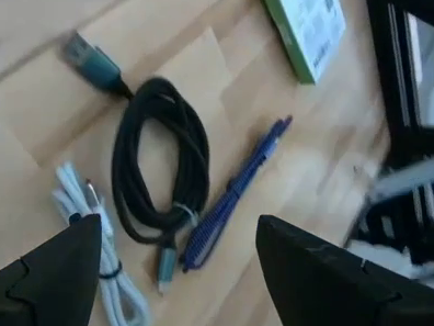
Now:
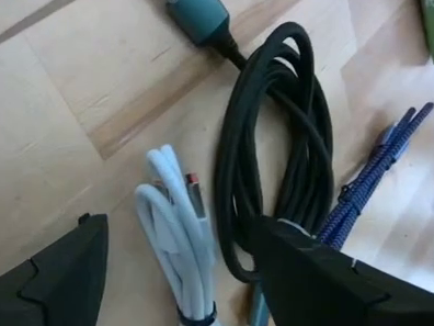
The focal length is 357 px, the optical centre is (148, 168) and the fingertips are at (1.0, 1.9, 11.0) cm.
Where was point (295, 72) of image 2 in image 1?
[175, 102]
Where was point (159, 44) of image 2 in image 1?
[76, 91]
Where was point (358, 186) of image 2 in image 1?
[239, 177]
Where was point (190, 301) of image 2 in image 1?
[100, 261]
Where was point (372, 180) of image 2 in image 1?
[248, 173]
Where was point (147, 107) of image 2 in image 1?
[70, 131]
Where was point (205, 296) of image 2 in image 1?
[109, 256]
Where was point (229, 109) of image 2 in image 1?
[119, 133]
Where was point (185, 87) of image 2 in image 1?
[97, 116]
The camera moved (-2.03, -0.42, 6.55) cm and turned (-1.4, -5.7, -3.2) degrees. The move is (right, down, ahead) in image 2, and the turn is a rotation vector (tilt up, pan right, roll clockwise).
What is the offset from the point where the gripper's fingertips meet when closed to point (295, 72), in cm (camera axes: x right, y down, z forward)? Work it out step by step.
Match in image 1: (175, 102)
Lens distortion: small
Corrected for the turn = (175, 102) rotated by (1.4, 5.7, 3.2) degrees = (215, 95)
Parallax in x = 215 − 295 = -80 px
Pixels from centre = 215 − 148 = 67 px
Depth = (focal length × move right − pixels from centre × move ahead) ÷ parallax = (357 × (-2.03) − 67 × 6.55) ÷ (-80) = (-724.71 − 438.85) ÷ (-80) = -1163.56 ÷ (-80) = 14.5 cm
Right of the camera = (x − centre x) × depth ÷ focal length = (295 − 148) × 14.5 ÷ 357 = 6.0 cm
Down from the camera = (y − centre y) × depth ÷ focal length = (72 − 168) × 14.5 ÷ 357 = -3.9 cm
From the fingertips = (right, down, depth) − fingertips = (6.0, -3.9, 14.5) − (1.0, 1.9, 11.0) = (5.0, -5.8, 3.5) cm
If I closed now, would that point be between the fingertips? no
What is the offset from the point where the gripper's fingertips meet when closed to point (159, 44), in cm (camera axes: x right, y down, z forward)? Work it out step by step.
Match in image 1: (76, 91)
Lens distortion: small
Corrected for the turn = (76, 91) rotated by (1.4, 5.7, 3.2) degrees = (117, 80)
Parallax in x = 117 − 159 = -42 px
Pixels from centre = 117 − 148 = -31 px
Depth = (focal length × move right − pixels from centre × move ahead) ÷ parallax = (357 × (-2.03) − (-31) × 6.55) ÷ (-42) = (-724.71 − (-203.05)) ÷ (-42) = -521.66 ÷ (-42) = 12.4 cm
Right of the camera = (x − centre x) × depth ÷ focal length = (159 − 148) × 12.4 ÷ 357 = 0.4 cm
Down from the camera = (y − centre y) × depth ÷ focal length = (44 − 168) × 12.4 ÷ 357 = -4.3 cm
From the fingertips = (right, down, depth) − fingertips = (0.4, -4.3, 12.4) − (1.0, 1.9, 11.0) = (-0.6, -6.2, 1.4) cm
If I closed now, would that point be between the fingertips? no
